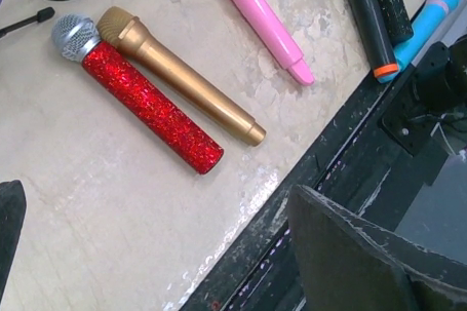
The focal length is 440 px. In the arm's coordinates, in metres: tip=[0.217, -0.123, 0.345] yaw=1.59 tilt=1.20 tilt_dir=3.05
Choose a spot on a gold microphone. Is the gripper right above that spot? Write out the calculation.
Gold microphone: at (124, 32)
Going straight down, the gripper lands at: (80, 250)
Offset right in the image ≈ 0.027 m
Offset up in the image ≈ 0.230 m
Image right, in the arm's axes = (cos(yaw), sin(yaw)) = (cos(1.59), sin(1.59)) = (-0.019, 1.000)
Image up, in the arm's axes = (-sin(yaw), cos(yaw)) = (-1.000, -0.019)
Move = offset right · image right + offset up · image up = 0.027 · (-0.019, 1.000) + 0.230 · (-1.000, -0.019) = (-0.231, 0.023) m
Target = tip + move = (0.217, -0.123) + (-0.231, 0.023) = (-0.014, -0.100) m
Distance to move = √((-0.231)² + 0.023²) = 0.232 m
Lined up (within 0.02 m)? 0.232 ≥ 0.02, so no
